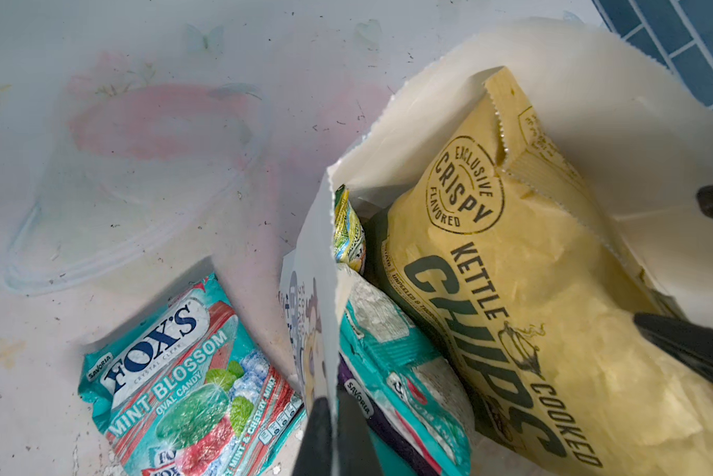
Prompt: How far away along the pointing direction is the large yellow chips bag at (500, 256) from the gripper fingertips? No need to be exact.
Response: About 7 cm.

Prompt: For alignment with the large yellow chips bag, would you move the gripper left or right?
Response: Right.

